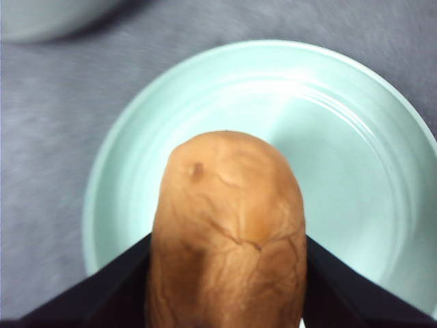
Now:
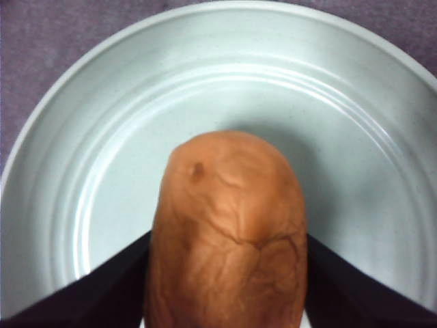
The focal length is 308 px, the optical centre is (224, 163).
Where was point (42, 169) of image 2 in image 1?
[130, 145]
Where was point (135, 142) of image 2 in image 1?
[193, 130]
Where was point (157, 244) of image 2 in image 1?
on the gripper
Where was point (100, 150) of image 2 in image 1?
[168, 135]
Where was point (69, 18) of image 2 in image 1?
[149, 48]
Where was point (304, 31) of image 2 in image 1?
[310, 60]
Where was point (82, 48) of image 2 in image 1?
[157, 69]
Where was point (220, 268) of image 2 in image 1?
moved
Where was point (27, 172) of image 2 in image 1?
[121, 146]
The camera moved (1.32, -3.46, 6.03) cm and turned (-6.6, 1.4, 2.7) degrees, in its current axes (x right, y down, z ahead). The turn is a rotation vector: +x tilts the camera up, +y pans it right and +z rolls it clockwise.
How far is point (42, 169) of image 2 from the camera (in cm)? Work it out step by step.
Same point in image 1: (130, 145)
Lens distortion: small
With the camera's turn undone = (130, 145) rotated by (6.6, -1.4, -2.7) degrees = (119, 113)
Disparity in x = 119 - 42 = 77 px
Pixels from centre = 119 - 224 = -105 px
Depth = (focal length * move right - pixels from centre * move ahead) / disparity = (308 * 1.32 - (-105) * 6.03) / 77 = (406.56 - (-633.15)) / 77 = 1039.71 / 77 = 13.5 cm
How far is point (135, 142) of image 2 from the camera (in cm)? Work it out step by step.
Same point in image 1: (193, 130)
Lens distortion: small
With the camera's turn undone = (193, 130) rotated by (6.6, -1.4, -2.7) degrees = (182, 95)
Disparity in x = 182 - 135 = 47 px
Pixels from centre = 182 - 224 = -42 px
Depth = (focal length * move right - pixels from centre * move ahead) / disparity = (308 * 1.32 - (-42) * 6.03) / 47 = (406.56 - (-253.26)) / 47 = 659.82 / 47 = 14.0 cm
